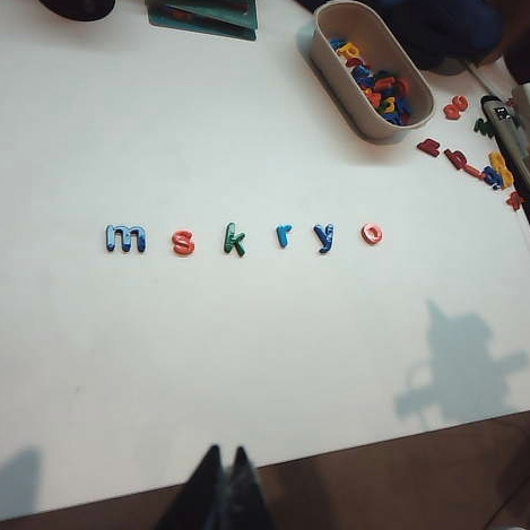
Would the hand remain short of the blue magnet near (x=120, y=229) following a 60 centimetres forward move along its axis? Return JSON. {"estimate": false}
